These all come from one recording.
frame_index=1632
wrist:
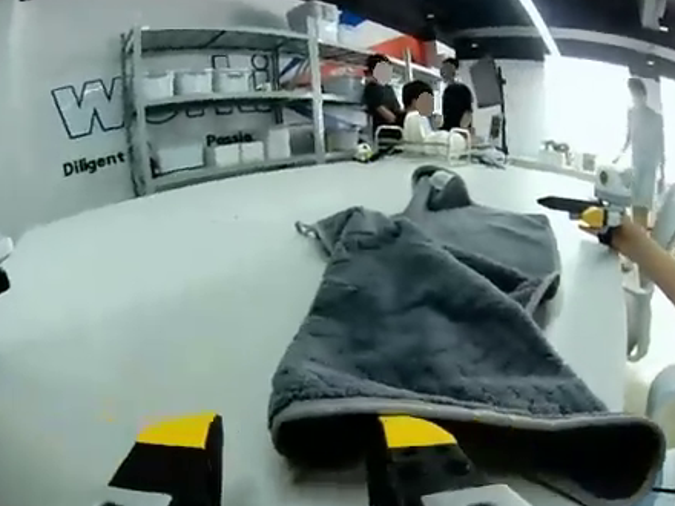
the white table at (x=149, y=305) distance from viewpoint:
0.27 meters
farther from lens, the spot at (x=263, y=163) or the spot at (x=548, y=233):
the spot at (x=263, y=163)
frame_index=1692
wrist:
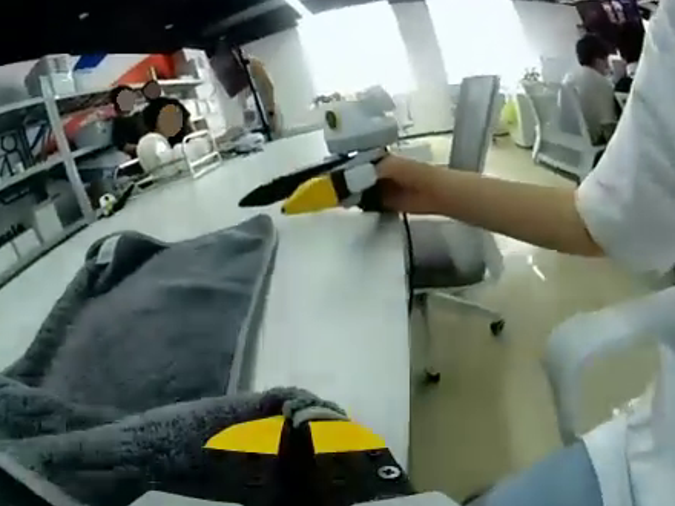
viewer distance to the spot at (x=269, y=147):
1.51 meters
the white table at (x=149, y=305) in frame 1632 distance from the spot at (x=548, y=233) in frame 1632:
0.57 meters
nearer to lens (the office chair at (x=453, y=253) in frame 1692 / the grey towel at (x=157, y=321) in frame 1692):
the grey towel
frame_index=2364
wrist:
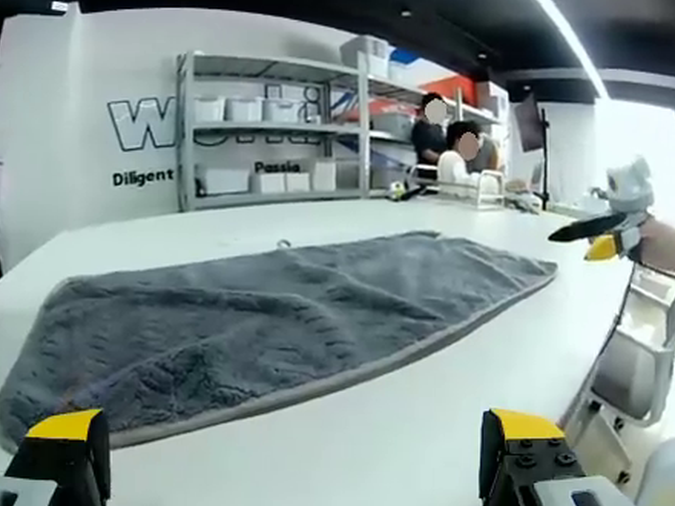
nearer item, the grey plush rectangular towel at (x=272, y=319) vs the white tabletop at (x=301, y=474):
the white tabletop
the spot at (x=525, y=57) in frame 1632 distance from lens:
4.35 meters
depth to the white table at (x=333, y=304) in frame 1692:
0.23 meters
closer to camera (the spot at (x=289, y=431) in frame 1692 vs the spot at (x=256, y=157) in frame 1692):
the spot at (x=289, y=431) in frame 1692
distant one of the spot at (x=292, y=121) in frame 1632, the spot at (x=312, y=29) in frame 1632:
the spot at (x=292, y=121) in frame 1632
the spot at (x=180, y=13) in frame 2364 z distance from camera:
2.13 meters
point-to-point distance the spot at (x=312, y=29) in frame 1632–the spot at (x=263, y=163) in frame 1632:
1.32 meters
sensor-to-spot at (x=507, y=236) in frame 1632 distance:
0.43 meters
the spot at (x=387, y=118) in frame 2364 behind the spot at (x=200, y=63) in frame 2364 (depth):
1.06 meters
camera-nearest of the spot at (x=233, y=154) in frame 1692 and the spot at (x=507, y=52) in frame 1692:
the spot at (x=233, y=154) in frame 1692
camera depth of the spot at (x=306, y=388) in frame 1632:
0.13 meters
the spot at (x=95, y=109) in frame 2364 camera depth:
1.95 meters
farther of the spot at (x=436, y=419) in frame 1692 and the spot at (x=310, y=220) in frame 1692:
the spot at (x=436, y=419) in frame 1692
